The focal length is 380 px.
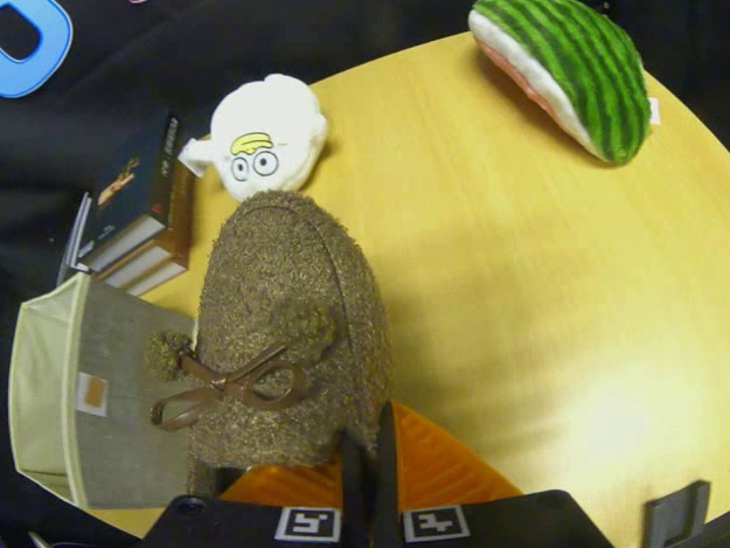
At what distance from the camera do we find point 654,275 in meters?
0.257

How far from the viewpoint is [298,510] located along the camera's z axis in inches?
2.73

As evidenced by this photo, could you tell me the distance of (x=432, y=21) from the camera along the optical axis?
599 millimetres

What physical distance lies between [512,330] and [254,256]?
0.232 metres

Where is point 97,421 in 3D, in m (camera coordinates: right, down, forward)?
(-0.235, 0.152, 0.253)

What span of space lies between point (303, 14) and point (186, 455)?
0.801m

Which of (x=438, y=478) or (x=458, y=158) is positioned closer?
(x=438, y=478)

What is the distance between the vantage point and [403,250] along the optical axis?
0.376 m

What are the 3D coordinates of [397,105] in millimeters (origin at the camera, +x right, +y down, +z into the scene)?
(45, -272, 493)

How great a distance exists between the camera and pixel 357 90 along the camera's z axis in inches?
21.90

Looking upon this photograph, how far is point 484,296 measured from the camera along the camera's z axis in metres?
0.319

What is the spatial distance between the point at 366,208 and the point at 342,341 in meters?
0.317

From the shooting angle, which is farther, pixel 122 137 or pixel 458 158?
pixel 122 137

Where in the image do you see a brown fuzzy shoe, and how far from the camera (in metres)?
[290,332], 0.121 metres

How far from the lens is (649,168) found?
29.6 cm

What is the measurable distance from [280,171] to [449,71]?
12.37 inches

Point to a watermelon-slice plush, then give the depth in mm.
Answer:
[570, 69], 265 mm

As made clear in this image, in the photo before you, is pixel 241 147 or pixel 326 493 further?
pixel 241 147

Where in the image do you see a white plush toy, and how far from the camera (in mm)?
[262, 134], 406 mm

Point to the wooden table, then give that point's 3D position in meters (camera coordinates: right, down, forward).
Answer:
(585,309), at (0.179, 0.035, 0.275)

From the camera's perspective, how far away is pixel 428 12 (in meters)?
0.576

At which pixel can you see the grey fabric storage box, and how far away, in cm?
(90,390), 26.0 cm
